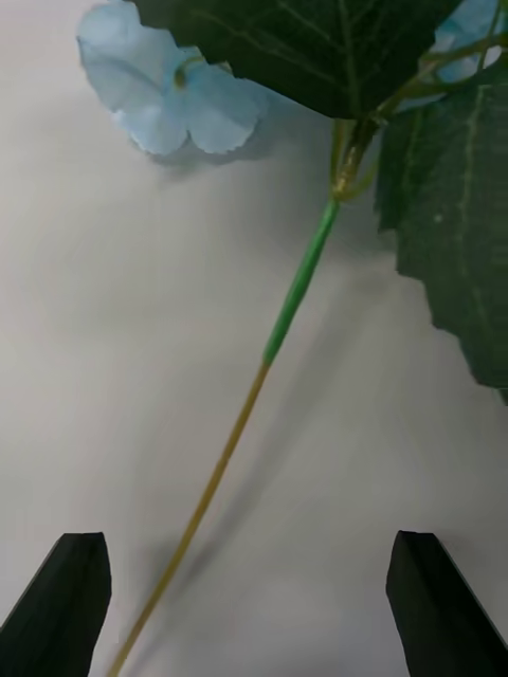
how far is it the spot at (315, 410) to the spot at (38, 431)
Measure in centimeters. Reply in plain English. I'd say 9 centimetres.
Report the depth value at the spot at (376, 330). Measure in centimeters. Reply in plain English. About 13 centimetres.
depth from camera for the spot at (310, 305)
Measure in centimeters. Reply in plain English. Around 14 centimetres.
distance camera the spot at (158, 510)
Measure in centimeters. Reply in plain English. Close to 13 centimetres.
